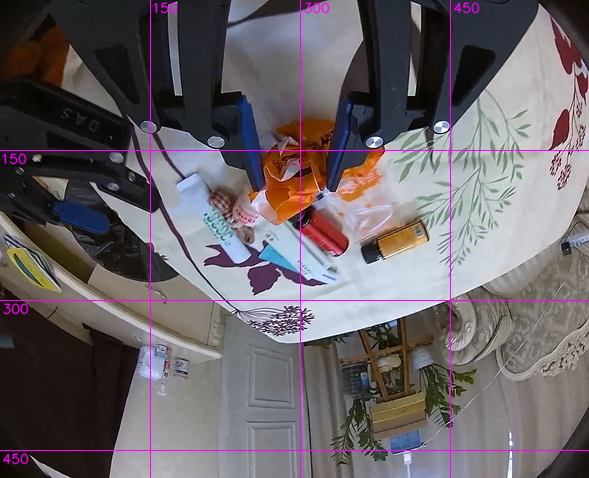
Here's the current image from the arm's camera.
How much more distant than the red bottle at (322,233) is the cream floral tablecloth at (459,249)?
5.9 cm
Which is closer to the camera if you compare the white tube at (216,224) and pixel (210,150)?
pixel (210,150)
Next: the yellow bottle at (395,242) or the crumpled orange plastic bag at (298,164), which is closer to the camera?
the crumpled orange plastic bag
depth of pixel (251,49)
10.1 cm
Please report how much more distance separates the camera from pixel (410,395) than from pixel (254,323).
49.2 cm
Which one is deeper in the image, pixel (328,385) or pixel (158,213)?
pixel (328,385)
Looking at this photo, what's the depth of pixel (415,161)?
16.1 cm
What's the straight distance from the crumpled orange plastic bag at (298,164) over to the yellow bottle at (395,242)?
13.8 cm
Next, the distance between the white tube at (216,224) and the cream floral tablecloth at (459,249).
29.8 cm
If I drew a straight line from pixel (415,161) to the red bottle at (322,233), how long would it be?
10.1 cm
